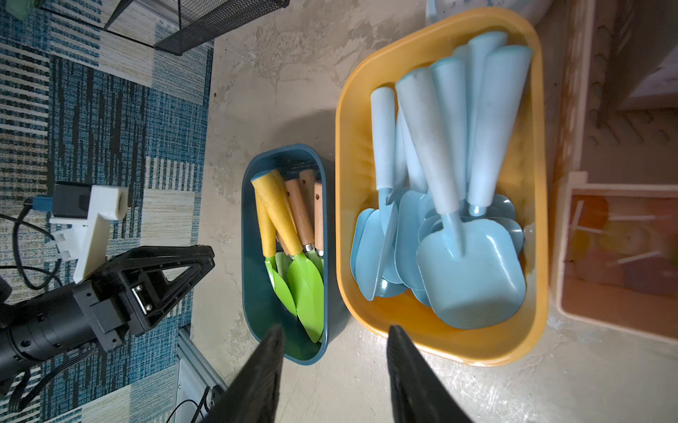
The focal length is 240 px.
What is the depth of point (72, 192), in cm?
21.5
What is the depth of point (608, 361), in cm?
17.7
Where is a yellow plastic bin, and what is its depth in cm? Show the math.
Location: (495, 345)
Endpoints: (439, 22), (443, 356)
Apparent span = sqrt((443 - 439)^2 + (356 - 22)^2) = 334 px
Physical span: about 24.6 cm
Distance from the camera = focal length * physical span / apparent span = 240 * 24.6 / 334 = 17.7 cm
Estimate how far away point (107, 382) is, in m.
0.562
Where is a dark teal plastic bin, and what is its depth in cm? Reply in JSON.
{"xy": [295, 157], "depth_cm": 31.8}
